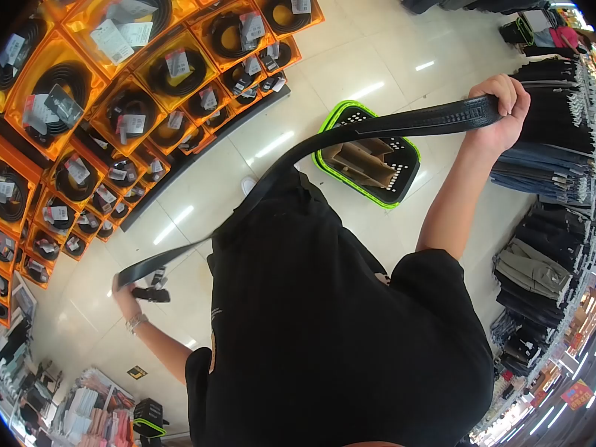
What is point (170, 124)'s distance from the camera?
64.4 centimetres

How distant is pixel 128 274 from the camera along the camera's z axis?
401 mm

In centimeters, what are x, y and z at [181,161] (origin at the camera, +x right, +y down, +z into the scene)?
(-69.0, -37.3, 120.1)

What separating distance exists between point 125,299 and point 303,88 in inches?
55.05

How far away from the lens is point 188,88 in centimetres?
42.8

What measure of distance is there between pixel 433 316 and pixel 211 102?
0.83m

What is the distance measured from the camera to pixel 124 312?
39.9cm

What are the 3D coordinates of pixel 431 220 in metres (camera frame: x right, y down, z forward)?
(0.207, -0.006, 0.314)

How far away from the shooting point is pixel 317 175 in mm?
1463

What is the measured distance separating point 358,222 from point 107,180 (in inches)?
63.29

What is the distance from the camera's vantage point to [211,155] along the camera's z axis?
1.28 metres

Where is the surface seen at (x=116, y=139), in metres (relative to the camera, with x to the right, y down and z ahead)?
(-0.444, -0.211, 0.402)

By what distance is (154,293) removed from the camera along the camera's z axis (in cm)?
54.7

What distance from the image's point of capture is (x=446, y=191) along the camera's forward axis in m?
0.27

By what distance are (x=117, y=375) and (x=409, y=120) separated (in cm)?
344.7

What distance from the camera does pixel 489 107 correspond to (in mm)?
162
